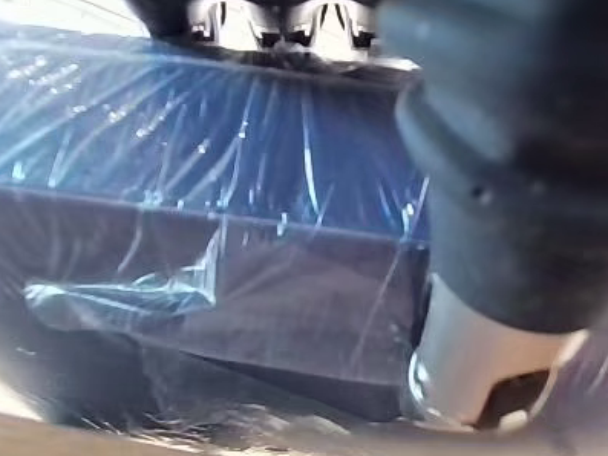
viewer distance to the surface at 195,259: 0.085 meters
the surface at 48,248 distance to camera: 0.116 meters
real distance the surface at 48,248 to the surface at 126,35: 0.057 meters
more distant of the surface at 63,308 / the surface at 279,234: the surface at 63,308
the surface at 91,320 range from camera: 0.096 meters
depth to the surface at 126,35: 0.084 meters
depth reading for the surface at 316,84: 0.081 meters
